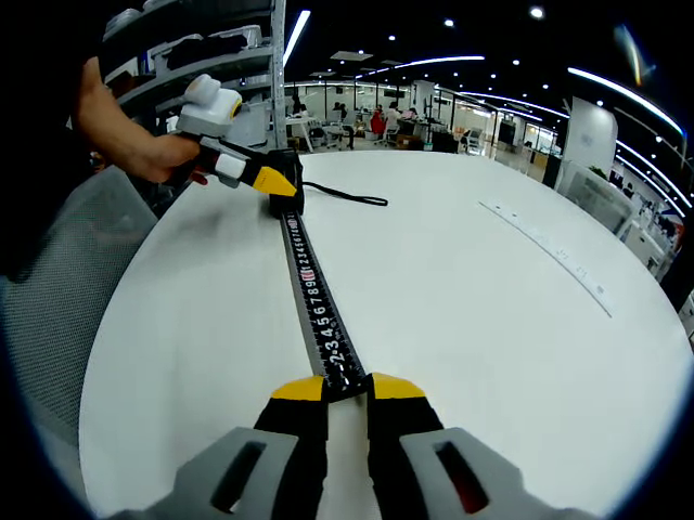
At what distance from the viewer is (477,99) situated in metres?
4.340

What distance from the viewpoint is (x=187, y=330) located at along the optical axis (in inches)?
5.84

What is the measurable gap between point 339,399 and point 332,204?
0.267 m

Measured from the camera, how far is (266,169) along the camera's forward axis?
8.89 inches

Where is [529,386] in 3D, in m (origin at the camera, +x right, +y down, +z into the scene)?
(0.130, 0.086, 0.112)

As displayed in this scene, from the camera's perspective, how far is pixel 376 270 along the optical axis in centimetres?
21.1

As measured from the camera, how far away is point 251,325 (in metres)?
0.159

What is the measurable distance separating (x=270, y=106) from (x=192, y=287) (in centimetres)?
124.8

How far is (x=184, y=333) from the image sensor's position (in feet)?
0.479

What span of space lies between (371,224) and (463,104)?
6.790 m

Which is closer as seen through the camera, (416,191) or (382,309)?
(382,309)

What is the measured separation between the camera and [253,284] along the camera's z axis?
0.634 ft

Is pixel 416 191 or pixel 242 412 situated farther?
pixel 416 191

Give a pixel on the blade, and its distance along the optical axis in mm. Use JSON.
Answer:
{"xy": [316, 286], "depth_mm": 177}

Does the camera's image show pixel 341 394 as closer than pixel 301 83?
Yes

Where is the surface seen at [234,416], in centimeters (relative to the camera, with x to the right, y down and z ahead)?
(-7.0, 9.0, 10.4)

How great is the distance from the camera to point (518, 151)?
414.0 centimetres

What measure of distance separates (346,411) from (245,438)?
74 millimetres
